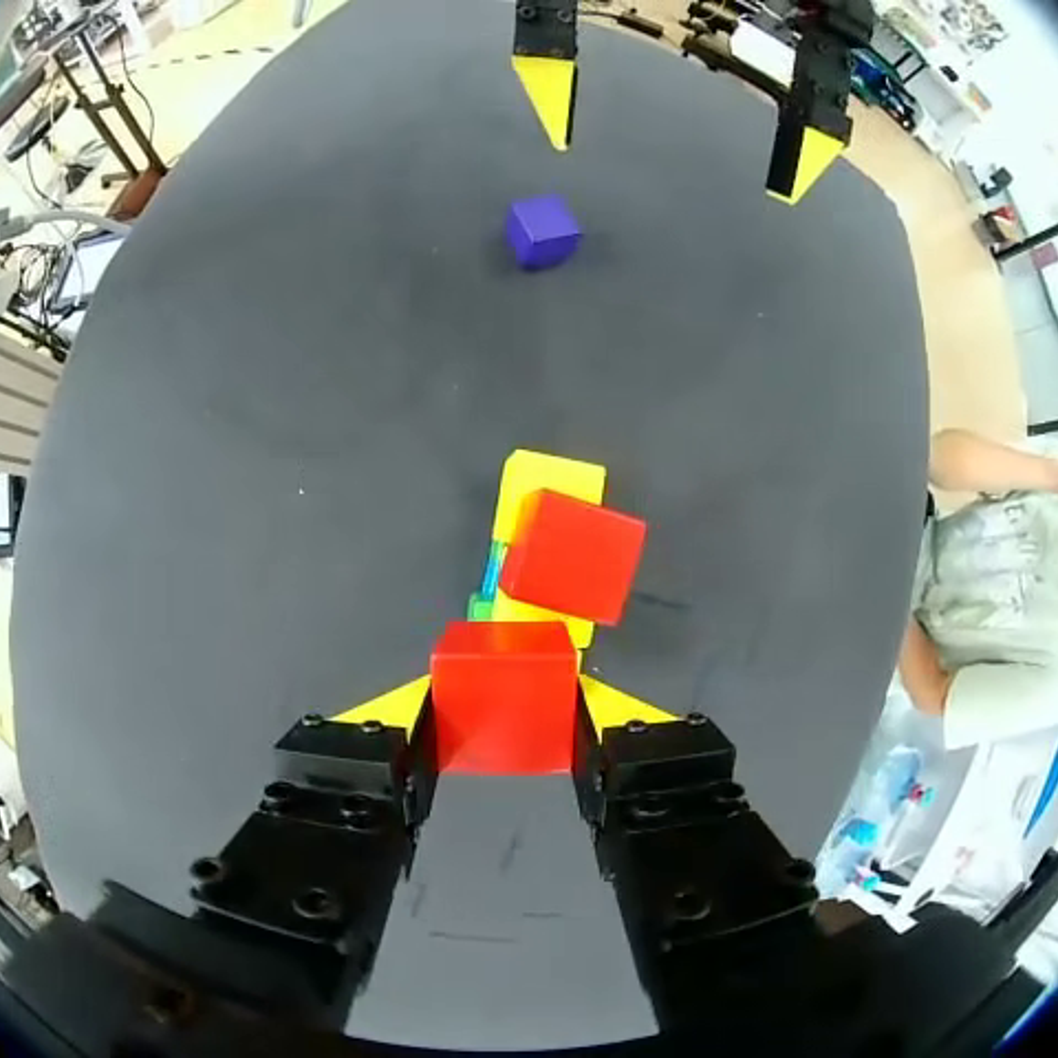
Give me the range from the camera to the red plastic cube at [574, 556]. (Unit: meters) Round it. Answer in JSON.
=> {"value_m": 0.12}
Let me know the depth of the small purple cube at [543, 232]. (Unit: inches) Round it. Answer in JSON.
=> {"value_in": 9}
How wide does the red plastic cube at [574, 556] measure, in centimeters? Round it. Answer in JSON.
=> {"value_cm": 3}
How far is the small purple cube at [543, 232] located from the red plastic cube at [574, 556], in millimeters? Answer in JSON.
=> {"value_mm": 190}
